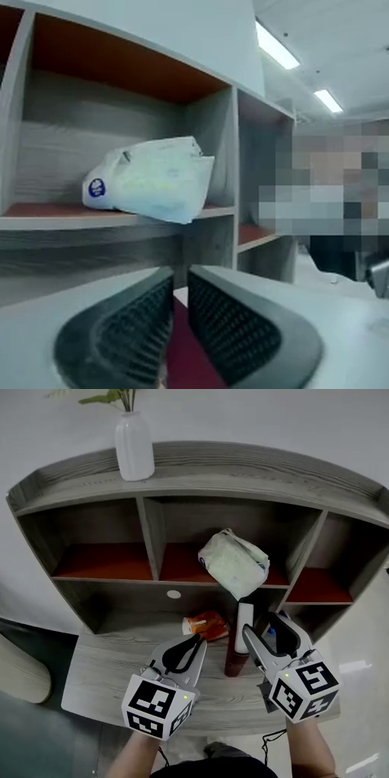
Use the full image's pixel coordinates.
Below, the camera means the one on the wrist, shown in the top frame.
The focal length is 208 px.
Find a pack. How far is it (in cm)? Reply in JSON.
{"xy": [150, 180], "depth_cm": 21.4}
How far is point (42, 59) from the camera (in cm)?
25.0
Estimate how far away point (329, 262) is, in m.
0.168
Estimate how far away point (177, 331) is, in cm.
24.6
